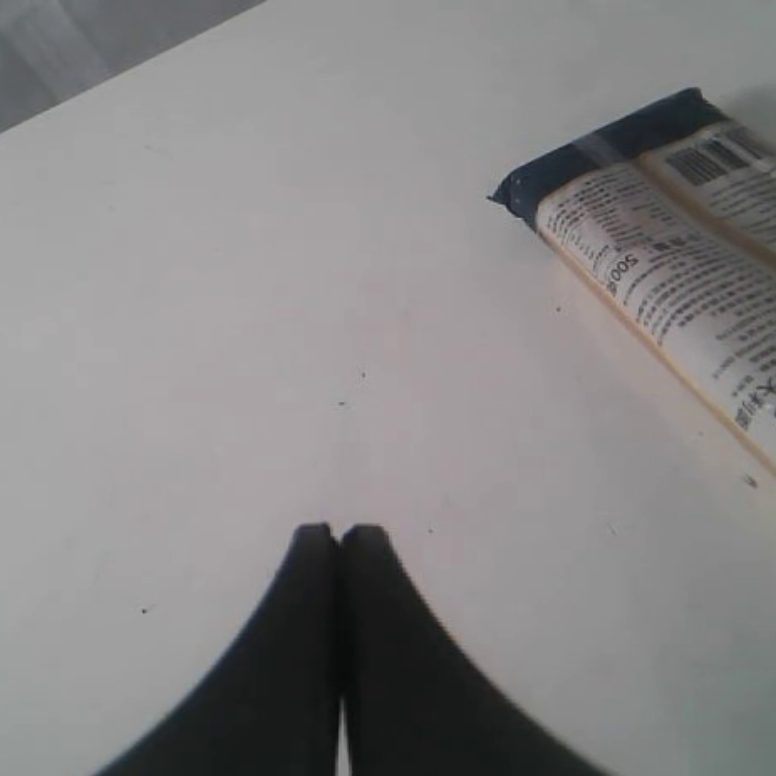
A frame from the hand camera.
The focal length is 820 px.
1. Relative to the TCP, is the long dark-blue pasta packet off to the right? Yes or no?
Yes
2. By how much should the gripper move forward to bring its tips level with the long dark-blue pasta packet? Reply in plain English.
Approx. 142 millimetres.
